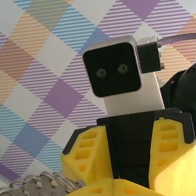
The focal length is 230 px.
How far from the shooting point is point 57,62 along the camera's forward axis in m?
0.649

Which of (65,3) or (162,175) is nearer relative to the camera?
(162,175)

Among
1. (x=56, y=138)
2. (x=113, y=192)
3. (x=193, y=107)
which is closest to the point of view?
(x=113, y=192)

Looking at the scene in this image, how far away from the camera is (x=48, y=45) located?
639mm

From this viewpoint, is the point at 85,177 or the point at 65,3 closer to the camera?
the point at 85,177

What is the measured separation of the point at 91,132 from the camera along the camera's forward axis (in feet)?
0.553

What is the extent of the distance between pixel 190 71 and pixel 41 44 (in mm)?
481

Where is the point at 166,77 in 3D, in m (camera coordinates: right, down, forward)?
(0.191, -0.058, 0.625)

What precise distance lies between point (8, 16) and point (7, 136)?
1.165 ft

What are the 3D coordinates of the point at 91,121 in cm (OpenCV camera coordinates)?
(-1.8, 7.0, 68.5)

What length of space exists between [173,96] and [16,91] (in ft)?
1.776

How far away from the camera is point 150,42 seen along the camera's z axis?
17.3 centimetres

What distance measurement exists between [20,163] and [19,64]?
12.75 inches

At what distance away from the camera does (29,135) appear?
0.716m

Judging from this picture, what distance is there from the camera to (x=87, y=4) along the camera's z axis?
599 millimetres

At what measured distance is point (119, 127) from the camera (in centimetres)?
19.0

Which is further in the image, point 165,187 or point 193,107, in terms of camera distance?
point 193,107

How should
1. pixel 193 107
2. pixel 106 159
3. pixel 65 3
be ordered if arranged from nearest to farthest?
pixel 106 159 < pixel 193 107 < pixel 65 3

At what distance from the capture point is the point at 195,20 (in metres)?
0.578

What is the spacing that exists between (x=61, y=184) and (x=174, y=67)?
559 millimetres

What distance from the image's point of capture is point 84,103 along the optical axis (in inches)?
26.48

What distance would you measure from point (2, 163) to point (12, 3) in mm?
489

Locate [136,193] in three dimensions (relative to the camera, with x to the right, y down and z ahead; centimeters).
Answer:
(1.3, 3.2, 7.5)
